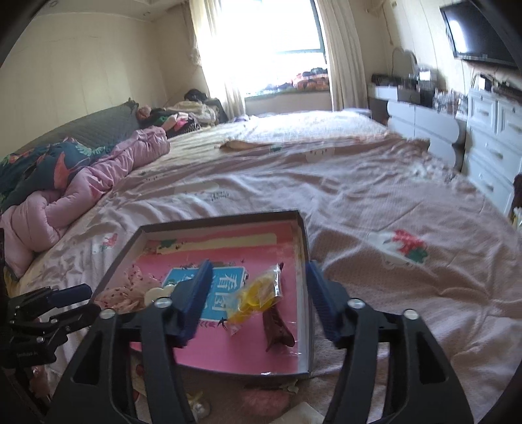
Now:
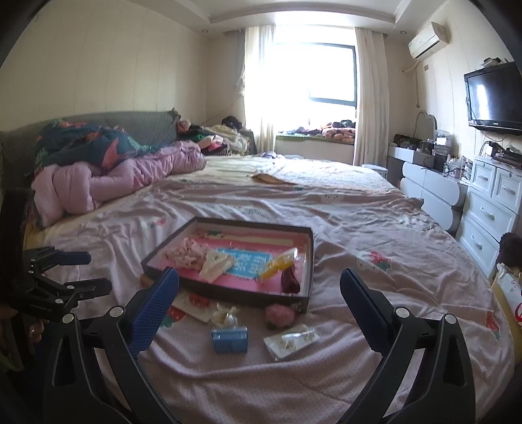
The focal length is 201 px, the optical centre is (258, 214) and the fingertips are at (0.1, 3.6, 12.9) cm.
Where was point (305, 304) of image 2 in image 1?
[304, 380]
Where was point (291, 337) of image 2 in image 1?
out of view
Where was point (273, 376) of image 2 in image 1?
out of view
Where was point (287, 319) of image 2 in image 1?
[275, 410]
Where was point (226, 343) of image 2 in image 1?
out of view
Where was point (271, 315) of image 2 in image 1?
[249, 409]
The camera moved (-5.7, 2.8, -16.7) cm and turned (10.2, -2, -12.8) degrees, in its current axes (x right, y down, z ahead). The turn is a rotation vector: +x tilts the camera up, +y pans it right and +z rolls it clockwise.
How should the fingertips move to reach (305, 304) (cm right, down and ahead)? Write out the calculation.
Match in image 1: (304, 380)
Lens distortion: too large to triangulate
Depth by eye ~ 25.9 cm
Right of the camera ~ 6.6 cm
Down from the camera ~ 12.7 cm
Offset = (right, down, depth) - fingertips = (6.6, 12.7, 25.9) - (0.1, 3.6, 12.9) = (6.5, 9.1, 13.0) cm
Between the fingers? no
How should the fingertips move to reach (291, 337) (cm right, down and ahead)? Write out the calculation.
Match in image 1: out of view, so can't triangulate
Depth by eye ~ 21.6 cm
Right of the camera ~ 4.1 cm
Down from the camera ~ 15.4 cm
Offset = (right, down, depth) - fingertips = (4.1, 15.4, 21.6) - (0.1, 3.6, 12.9) = (4.0, 11.8, 8.7) cm
Between the fingers? no
